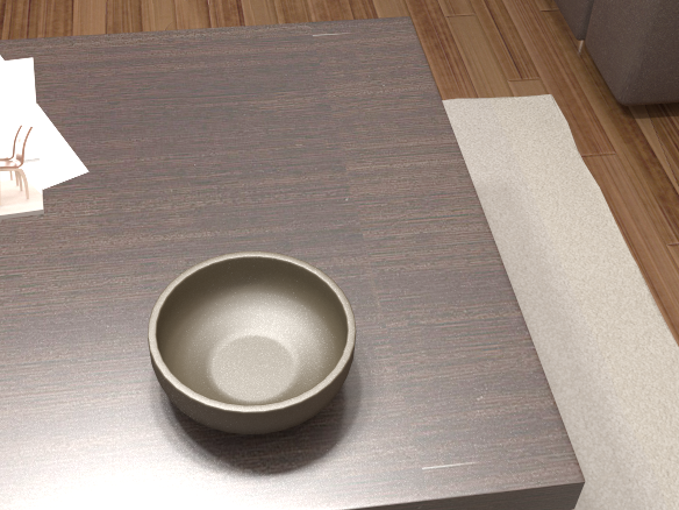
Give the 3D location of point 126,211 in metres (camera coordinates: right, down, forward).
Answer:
(-0.27, -0.06, 1.31)

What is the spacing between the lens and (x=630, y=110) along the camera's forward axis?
242 cm

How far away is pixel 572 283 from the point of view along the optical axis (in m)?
2.02

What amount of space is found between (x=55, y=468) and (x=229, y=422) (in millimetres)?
189

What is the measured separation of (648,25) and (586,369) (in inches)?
30.5

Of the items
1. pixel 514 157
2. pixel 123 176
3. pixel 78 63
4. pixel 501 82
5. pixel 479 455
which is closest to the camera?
pixel 479 455

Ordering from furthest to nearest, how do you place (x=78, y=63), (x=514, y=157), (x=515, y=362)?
(x=514, y=157) → (x=78, y=63) → (x=515, y=362)

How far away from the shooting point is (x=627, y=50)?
2240 millimetres

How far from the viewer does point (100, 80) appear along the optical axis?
1.50m

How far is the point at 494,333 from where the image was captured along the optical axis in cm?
120

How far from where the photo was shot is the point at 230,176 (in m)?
1.37

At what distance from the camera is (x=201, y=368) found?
1.13 metres

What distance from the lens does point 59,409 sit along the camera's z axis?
3.61ft

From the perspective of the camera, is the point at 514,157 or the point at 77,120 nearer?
the point at 77,120

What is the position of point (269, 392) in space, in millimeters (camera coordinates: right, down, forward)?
(-76, 148, 1116)

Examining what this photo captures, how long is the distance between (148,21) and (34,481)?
5.76 feet

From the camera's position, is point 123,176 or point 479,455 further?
point 123,176

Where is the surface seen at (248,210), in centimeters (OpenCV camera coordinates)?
(-12, -6, 132)

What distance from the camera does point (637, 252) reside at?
2.10m

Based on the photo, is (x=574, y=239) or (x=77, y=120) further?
(x=574, y=239)

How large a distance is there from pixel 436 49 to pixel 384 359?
5.03ft

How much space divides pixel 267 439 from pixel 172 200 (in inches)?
15.2

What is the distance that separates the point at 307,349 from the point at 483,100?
1390 millimetres
